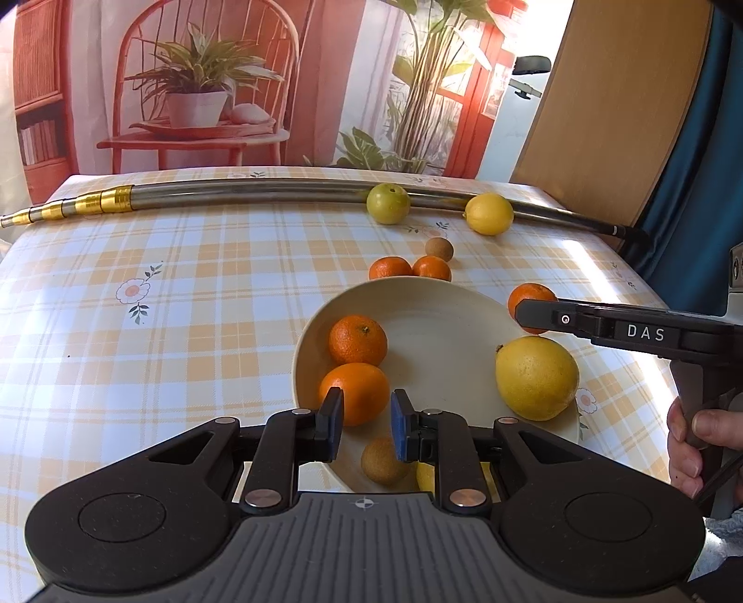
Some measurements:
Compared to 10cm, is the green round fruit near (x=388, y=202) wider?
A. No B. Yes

A

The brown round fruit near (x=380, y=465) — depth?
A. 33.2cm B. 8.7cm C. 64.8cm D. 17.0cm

D

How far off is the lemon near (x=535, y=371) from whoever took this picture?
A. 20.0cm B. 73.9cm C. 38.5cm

A

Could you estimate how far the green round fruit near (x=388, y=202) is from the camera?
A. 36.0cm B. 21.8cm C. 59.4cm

A

